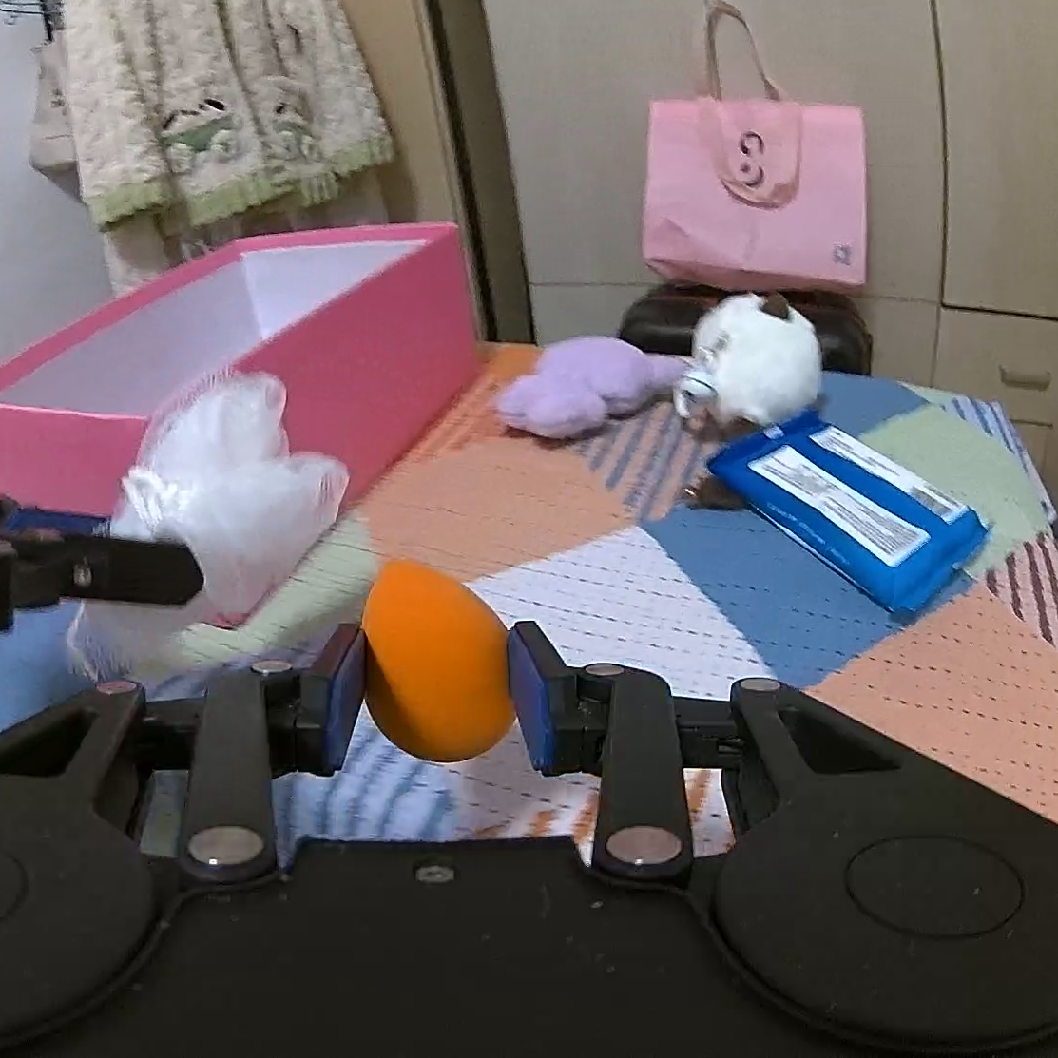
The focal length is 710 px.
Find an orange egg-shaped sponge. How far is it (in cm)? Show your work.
Location: (436, 674)
Endpoints: (433, 569), (443, 762)
Apparent size = sqrt((443 - 433)^2 + (762 - 569)^2) = 193 px
True size: about 4.0 cm
Depth = focal length * true size / apparent size = 710 * 4.0 / 193 = 14.7 cm
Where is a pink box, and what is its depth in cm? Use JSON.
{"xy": [362, 321], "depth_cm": 36.8}
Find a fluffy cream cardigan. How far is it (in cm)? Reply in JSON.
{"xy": [220, 90], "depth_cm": 94.0}
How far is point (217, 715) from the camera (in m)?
0.085
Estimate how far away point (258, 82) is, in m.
1.005
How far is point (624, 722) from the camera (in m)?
0.086
